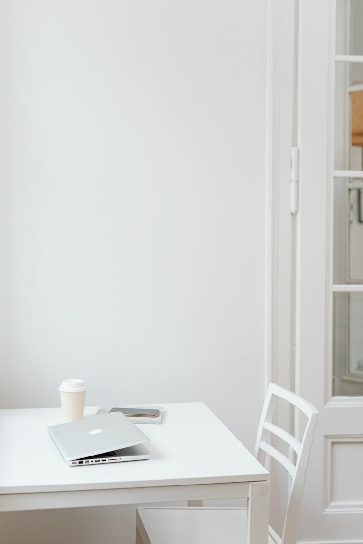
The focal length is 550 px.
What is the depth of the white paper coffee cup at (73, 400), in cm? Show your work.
Opposite edges: (70, 378), (77, 420)
Physical span across the line of sight ≈ 12.3 cm
Span in pixels = √((77 − 70)² + (420 − 378)²) = 43 px
Depth = focal length × physical span ÷ span in pixels = 550 × 12.3 ÷ 43 = 157.3 cm
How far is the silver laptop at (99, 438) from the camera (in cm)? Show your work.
Opposite edges: (54, 445), (147, 437)
Physical span across the line of sight ≈ 23.0 cm
Span in pixels = √((147 − 54)² + (445 − 437)²) = 93 px
Depth = focal length × physical span ÷ span in pixels = 550 × 23.0 ÷ 93 = 136.0 cm
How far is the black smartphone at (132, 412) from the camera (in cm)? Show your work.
Opposite edges: (109, 411), (161, 413)
Physical span across the line of sight ≈ 15.9 cm
Span in pixels = √((161 − 109)² + (413 − 411)²) = 52 px
Depth = focal length × physical span ÷ span in pixels = 550 × 15.9 ÷ 52 = 168.2 cm
